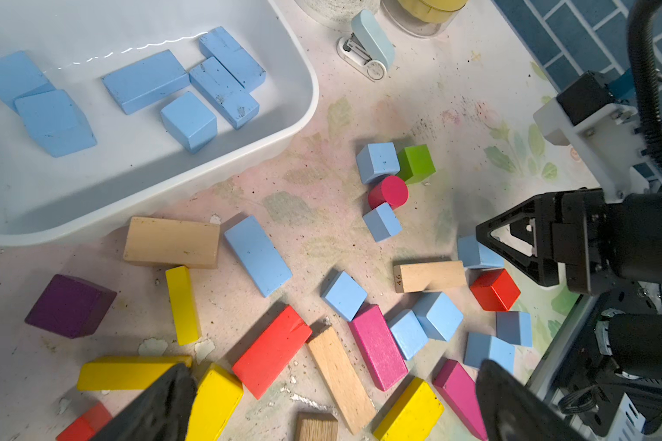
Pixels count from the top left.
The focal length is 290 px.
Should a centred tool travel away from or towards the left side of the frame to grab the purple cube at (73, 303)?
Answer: towards
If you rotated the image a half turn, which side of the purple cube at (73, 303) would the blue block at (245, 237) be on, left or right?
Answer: left
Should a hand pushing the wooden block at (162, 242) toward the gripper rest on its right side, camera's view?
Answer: no
